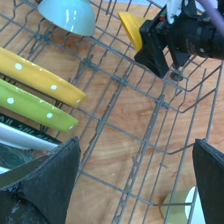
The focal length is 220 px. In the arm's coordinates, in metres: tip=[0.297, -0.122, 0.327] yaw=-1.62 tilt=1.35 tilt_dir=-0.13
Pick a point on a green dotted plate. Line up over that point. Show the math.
Green dotted plate: pixel (7, 94)
Where the gripper would land: (76, 193)
Gap right in the image ≈ -0.108 m
Gap up in the image ≈ 0.076 m
Image right, in the arm's axes = (cos(yaw), sin(yaw)) = (cos(-1.62), sin(-1.62)) = (-0.049, -0.999)
Image up, in the arm's axes = (-sin(yaw), cos(yaw)) = (0.999, -0.049)
Move = gap right · image right + gap up · image up = -0.108 · (-0.049, -0.999) + 0.076 · (0.999, -0.049) = (0.081, 0.104) m
Goal = tip + move = (0.297, -0.122) + (0.081, 0.104) = (0.378, -0.018) m
Length of the move = √(0.081² + 0.104²) = 0.132 m
Lined up already (within 0.02 m)? 0.132 ≥ 0.02, so no
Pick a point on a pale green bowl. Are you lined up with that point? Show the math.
Pale green bowl: pixel (67, 11)
Where the gripper would land: (76, 193)
Gap right in the image ≈ -0.072 m
Gap up in the image ≈ 0.314 m
Image right, in the arm's axes = (cos(yaw), sin(yaw)) = (cos(-1.62), sin(-1.62)) = (-0.049, -0.999)
Image up, in the arm's axes = (-sin(yaw), cos(yaw)) = (0.999, -0.049)
Move = gap right · image right + gap up · image up = -0.072 · (-0.049, -0.999) + 0.314 · (0.999, -0.049) = (0.317, 0.057) m
Goal = tip + move = (0.297, -0.122) + (0.317, 0.057) = (0.614, -0.065) m
Length of the move = √(0.317² + 0.057²) = 0.322 m
Lined up (within 0.02 m)? 0.322 ≥ 0.02, so no
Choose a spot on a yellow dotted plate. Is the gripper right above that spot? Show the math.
Yellow dotted plate: pixel (18, 68)
Where the gripper would land: (76, 193)
Gap right in the image ≈ -0.104 m
Gap up in the image ≈ 0.109 m
Image right, in the arm's axes = (cos(yaw), sin(yaw)) = (cos(-1.62), sin(-1.62)) = (-0.049, -0.999)
Image up, in the arm's axes = (-sin(yaw), cos(yaw)) = (0.999, -0.049)
Move = gap right · image right + gap up · image up = -0.104 · (-0.049, -0.999) + 0.109 · (0.999, -0.049) = (0.114, 0.099) m
Goal = tip + move = (0.297, -0.122) + (0.114, 0.099) = (0.411, -0.023) m
Length of the move = √(0.114² + 0.099²) = 0.151 m
Lined up (within 0.02 m)? 0.151 ≥ 0.02, so no
